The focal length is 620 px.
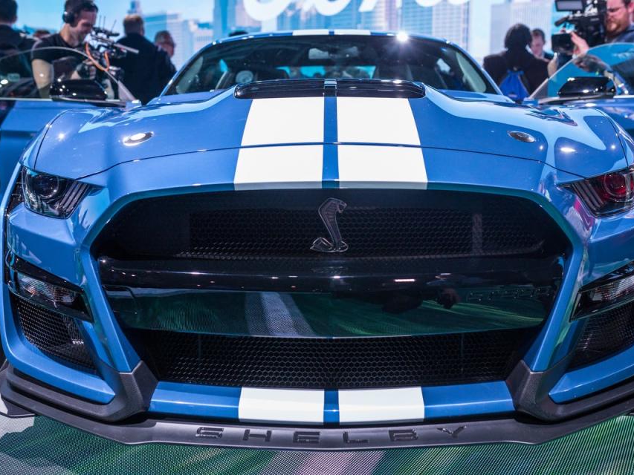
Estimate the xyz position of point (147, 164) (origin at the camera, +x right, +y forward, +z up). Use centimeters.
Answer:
(-34, 127, 15)

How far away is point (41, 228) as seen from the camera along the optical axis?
4.30 feet

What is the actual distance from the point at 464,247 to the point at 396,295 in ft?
0.67

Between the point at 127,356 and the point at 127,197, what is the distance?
322 millimetres

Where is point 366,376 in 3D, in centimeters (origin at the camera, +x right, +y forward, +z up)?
(11, 132, -29)

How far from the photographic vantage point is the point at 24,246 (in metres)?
1.34

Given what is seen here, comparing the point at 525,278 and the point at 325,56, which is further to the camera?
the point at 325,56

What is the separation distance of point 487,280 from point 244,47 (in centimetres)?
192

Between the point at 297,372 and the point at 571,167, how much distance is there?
2.36ft

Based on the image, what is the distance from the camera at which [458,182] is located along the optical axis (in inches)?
46.5

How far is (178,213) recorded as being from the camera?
4.28 ft

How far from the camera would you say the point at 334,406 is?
4.00ft

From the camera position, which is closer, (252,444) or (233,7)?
(252,444)

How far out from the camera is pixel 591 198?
50.6 inches

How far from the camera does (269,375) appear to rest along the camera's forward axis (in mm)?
1317

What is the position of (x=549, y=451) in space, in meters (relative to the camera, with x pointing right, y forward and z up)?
(0.59, 1.57, -0.54)

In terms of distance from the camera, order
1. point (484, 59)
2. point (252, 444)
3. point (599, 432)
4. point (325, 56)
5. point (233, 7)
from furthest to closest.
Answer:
point (233, 7) → point (484, 59) → point (325, 56) → point (599, 432) → point (252, 444)

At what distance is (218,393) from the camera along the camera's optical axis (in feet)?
4.13

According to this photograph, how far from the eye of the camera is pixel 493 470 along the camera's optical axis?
4.92 ft

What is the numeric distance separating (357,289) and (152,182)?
448 mm

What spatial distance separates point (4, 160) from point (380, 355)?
2.48 meters

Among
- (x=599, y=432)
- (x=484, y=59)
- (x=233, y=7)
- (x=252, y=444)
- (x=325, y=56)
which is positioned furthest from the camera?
(x=233, y=7)

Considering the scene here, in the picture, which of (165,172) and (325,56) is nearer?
(165,172)
